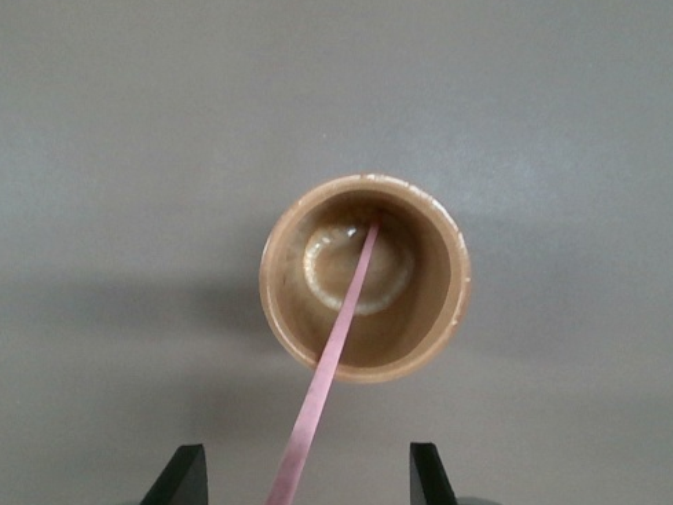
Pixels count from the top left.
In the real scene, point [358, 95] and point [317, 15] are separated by 5.4 centimetres, point to point.
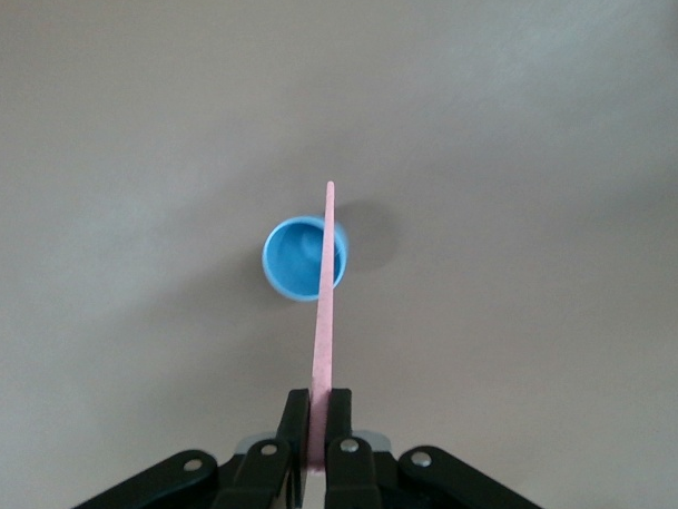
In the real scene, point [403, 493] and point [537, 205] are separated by 43.2 centimetres, point to point.
